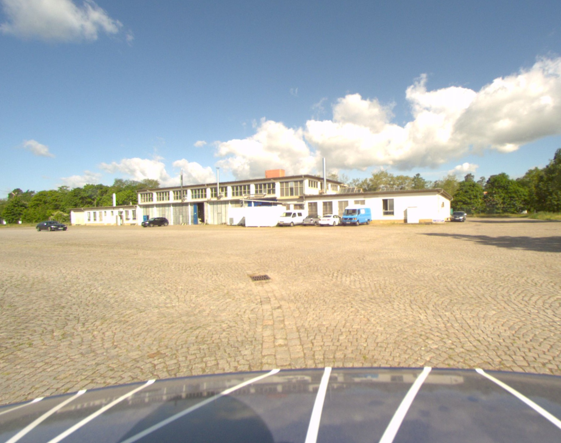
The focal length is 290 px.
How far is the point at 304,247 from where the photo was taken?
14074mm

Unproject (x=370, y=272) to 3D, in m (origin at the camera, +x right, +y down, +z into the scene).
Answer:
(2.35, 1.33, 7.29)

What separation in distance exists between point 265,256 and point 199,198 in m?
47.6

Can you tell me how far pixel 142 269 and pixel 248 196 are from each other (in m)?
40.5

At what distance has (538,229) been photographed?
755 inches

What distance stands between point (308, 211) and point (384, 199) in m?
11.2

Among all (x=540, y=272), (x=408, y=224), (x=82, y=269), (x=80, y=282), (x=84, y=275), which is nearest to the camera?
(x=540, y=272)

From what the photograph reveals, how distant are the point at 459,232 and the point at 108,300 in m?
22.0

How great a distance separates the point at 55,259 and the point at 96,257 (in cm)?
140

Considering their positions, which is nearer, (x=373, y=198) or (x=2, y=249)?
(x=2, y=249)

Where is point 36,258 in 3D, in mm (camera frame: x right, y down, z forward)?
(-10678, 1638, 15234)

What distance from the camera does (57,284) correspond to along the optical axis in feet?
27.8

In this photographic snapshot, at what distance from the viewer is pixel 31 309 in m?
6.22

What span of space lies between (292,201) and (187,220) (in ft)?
77.9

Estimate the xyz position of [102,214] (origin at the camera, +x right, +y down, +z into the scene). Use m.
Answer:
(-39.50, -1.66, 75.12)

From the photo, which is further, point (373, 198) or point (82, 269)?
point (373, 198)

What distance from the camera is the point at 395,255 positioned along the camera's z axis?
9.72 meters

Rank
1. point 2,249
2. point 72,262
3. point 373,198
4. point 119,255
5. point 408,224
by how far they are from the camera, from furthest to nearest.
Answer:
point 373,198 > point 408,224 > point 2,249 > point 119,255 > point 72,262

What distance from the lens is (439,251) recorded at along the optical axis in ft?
34.9

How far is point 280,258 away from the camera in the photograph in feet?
35.9

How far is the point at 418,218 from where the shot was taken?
1341 inches

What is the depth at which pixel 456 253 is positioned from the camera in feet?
32.5

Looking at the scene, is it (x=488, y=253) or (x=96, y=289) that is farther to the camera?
(x=488, y=253)
